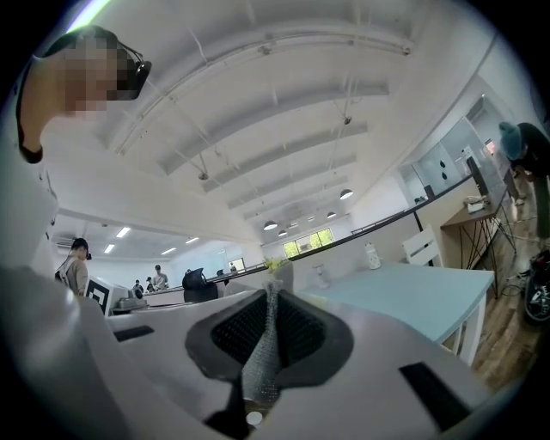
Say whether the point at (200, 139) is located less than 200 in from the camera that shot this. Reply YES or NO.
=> YES
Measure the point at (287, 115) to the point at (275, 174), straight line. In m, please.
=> 2.122
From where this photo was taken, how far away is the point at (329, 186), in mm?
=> 5671
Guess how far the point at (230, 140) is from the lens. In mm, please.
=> 2600
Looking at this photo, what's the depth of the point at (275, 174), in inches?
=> 173.2
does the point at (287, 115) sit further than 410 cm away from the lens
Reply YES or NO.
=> NO
